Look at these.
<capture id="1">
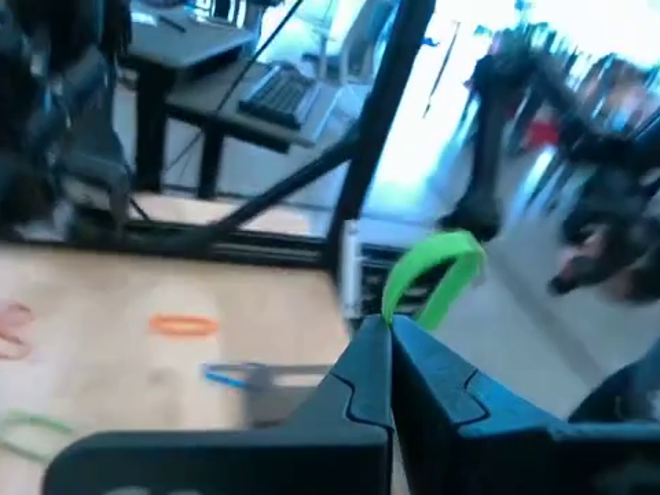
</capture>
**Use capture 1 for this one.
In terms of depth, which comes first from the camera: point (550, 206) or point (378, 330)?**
Point (378, 330)

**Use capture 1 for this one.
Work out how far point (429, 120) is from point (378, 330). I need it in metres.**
4.56 metres

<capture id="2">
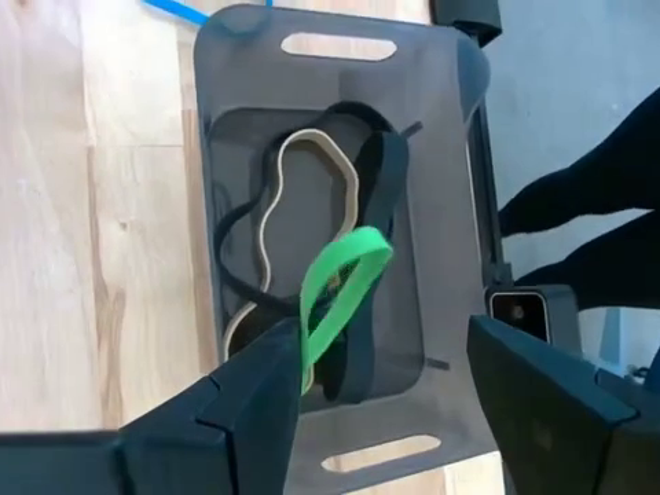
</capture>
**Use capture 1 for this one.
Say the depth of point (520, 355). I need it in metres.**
2.09 metres

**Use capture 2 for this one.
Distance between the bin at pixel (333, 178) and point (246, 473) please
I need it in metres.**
0.21 metres

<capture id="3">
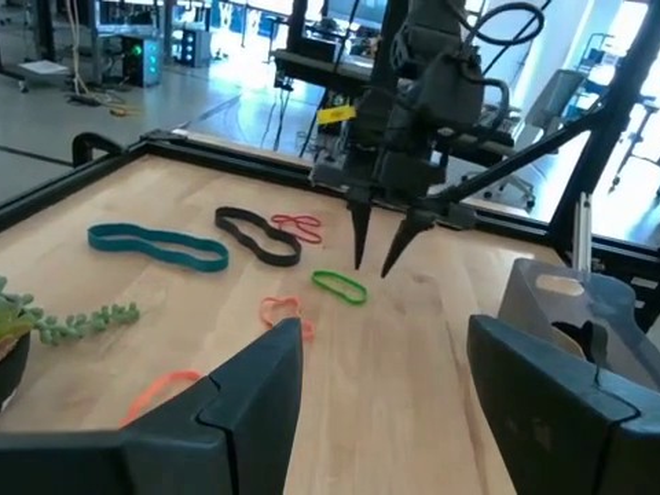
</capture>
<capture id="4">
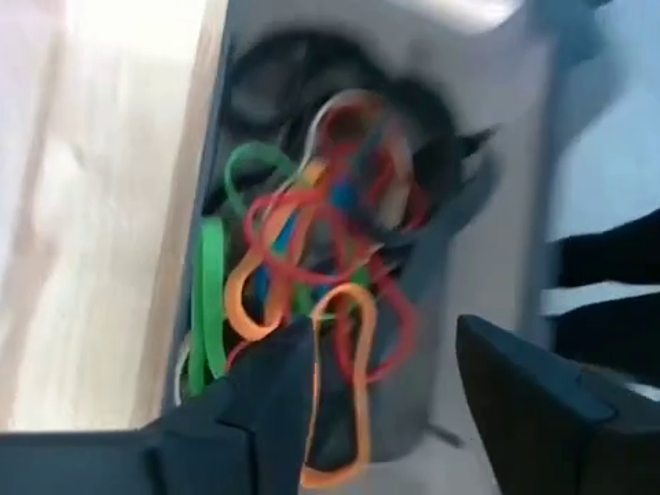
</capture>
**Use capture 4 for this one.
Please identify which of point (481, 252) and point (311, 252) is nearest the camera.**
Point (311, 252)

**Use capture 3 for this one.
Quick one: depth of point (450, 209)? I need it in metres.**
0.47 metres

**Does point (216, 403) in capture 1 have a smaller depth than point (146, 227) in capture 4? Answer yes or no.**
No

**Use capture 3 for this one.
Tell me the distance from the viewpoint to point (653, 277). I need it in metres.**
0.76 metres

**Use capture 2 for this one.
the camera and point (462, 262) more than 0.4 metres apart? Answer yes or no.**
No

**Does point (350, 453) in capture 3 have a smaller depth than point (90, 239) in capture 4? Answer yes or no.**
No

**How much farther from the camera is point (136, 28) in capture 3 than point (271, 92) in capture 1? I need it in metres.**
3.65 metres

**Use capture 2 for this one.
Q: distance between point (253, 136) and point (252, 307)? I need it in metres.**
0.09 metres

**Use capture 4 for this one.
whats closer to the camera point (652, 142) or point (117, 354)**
Point (117, 354)

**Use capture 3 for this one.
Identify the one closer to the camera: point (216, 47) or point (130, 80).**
Point (130, 80)

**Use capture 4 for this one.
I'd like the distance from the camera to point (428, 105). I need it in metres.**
0.19 metres

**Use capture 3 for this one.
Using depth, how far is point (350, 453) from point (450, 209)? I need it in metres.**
0.27 metres

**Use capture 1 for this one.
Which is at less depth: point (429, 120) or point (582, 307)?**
Point (582, 307)

